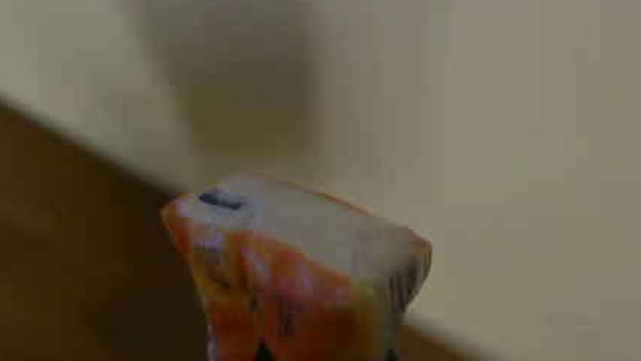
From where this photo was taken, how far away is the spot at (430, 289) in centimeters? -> 41 centimetres
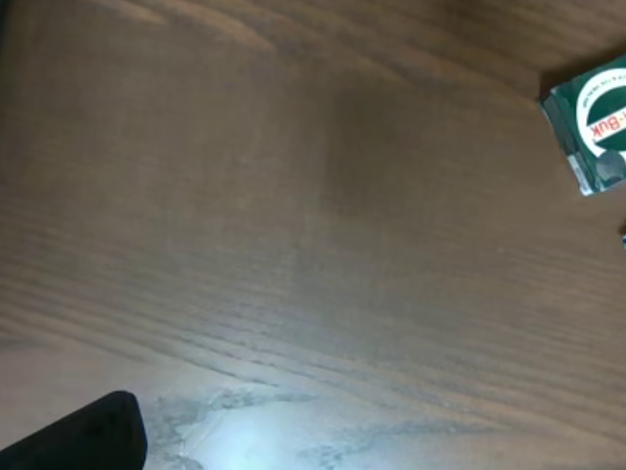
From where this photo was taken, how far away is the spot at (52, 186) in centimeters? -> 31 centimetres
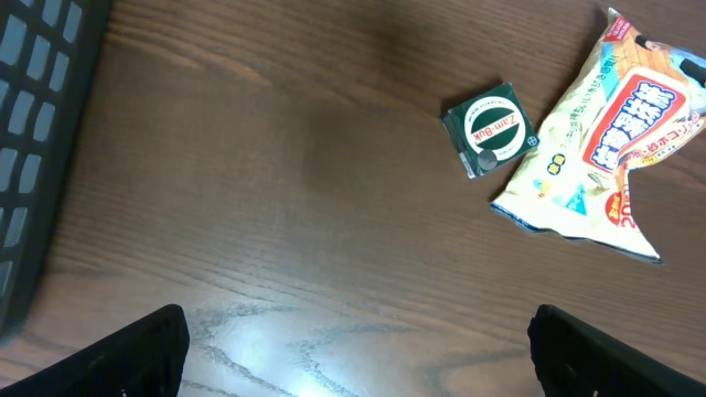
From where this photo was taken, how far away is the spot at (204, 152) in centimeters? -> 30 centimetres
